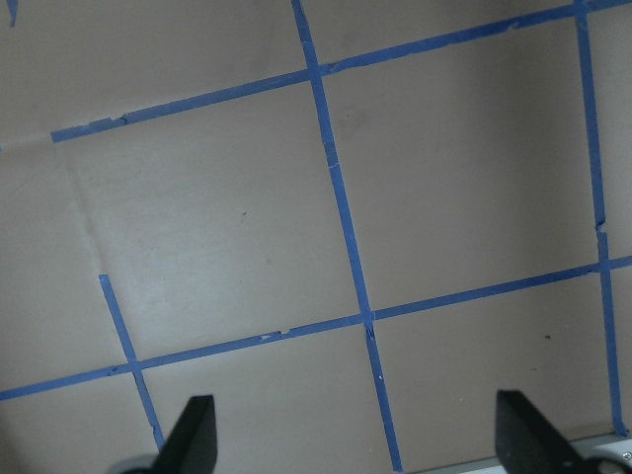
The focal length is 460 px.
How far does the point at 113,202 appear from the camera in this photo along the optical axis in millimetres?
439

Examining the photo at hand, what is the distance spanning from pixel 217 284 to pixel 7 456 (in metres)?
0.319

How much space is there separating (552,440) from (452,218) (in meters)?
0.341

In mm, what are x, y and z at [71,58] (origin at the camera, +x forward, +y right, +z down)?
(409, -220, -160)

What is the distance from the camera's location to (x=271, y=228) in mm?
443

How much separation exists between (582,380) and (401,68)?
369 mm

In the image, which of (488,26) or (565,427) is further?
(565,427)

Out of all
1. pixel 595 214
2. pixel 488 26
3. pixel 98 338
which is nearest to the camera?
pixel 488 26

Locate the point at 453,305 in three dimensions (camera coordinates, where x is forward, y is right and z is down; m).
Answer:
(0.461, 0.136, 0.069)

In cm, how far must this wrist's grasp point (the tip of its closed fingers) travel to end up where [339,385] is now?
33.7

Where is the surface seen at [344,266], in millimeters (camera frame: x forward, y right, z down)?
(452, 26, 29)

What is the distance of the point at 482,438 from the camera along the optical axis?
1.627ft

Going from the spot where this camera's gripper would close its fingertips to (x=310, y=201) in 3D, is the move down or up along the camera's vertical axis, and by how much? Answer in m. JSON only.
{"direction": "up", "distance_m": 0.091}

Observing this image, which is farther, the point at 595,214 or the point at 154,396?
the point at 154,396

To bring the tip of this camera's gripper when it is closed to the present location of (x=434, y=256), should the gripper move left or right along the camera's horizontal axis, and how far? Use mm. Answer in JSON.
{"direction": "right", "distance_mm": 101}

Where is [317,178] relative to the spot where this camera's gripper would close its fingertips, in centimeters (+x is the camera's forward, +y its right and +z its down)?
(27.2, -1.2, -11.3)

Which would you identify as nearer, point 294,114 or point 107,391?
point 294,114

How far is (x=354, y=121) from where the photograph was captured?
1.376 feet

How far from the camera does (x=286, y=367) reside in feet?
1.567

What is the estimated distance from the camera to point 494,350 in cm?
47.2

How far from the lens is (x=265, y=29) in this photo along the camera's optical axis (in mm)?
402

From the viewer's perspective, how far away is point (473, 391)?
0.483 m

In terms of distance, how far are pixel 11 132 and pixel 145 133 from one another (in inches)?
4.96

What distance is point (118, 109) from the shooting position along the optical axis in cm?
41.9

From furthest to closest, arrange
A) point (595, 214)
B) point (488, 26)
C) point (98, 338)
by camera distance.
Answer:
point (98, 338)
point (595, 214)
point (488, 26)

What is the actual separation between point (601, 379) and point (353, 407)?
26.2 centimetres
